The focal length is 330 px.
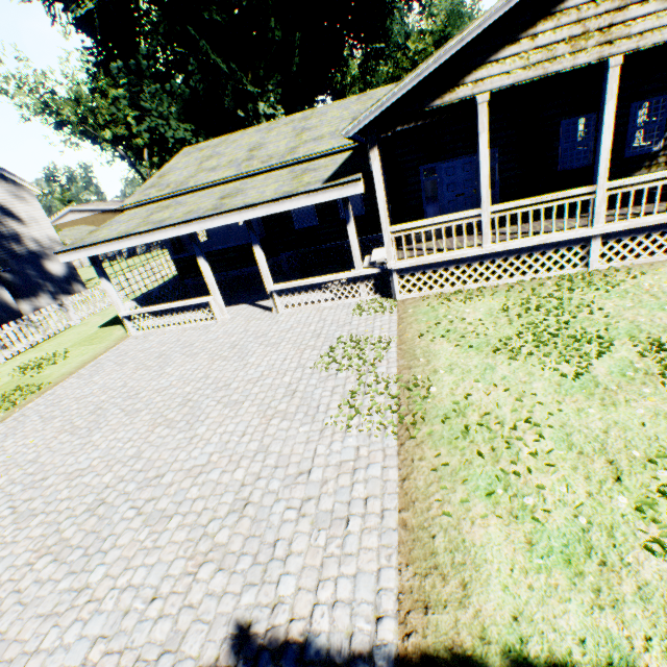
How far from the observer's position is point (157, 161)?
114 ft

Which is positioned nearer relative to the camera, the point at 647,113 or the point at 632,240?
the point at 632,240

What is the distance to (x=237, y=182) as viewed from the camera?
12492 mm

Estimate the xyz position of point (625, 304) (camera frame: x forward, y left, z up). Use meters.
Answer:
(6.84, -6.00, 0.59)

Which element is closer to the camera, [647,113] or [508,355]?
[508,355]

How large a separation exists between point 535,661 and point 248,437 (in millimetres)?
4475

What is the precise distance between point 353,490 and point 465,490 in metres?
1.37

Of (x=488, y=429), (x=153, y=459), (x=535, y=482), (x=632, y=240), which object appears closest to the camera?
(x=535, y=482)

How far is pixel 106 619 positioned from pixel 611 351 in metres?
7.90

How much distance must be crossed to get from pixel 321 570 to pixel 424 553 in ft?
3.62

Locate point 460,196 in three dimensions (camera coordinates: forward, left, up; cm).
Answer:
(1174, -446, 483)

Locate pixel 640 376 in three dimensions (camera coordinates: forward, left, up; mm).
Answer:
(4992, -4594, -647)

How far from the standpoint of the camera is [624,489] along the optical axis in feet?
11.8

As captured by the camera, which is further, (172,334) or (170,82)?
(170,82)

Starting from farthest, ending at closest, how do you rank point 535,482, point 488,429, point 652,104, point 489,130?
point 652,104, point 489,130, point 488,429, point 535,482

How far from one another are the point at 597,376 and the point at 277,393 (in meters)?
5.53

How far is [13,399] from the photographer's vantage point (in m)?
9.70

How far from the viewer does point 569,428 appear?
4449 millimetres

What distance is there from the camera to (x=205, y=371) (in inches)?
334

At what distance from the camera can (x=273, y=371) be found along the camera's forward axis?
25.2ft

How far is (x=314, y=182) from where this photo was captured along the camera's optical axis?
920 cm

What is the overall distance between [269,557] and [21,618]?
2934mm

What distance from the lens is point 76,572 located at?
419 centimetres
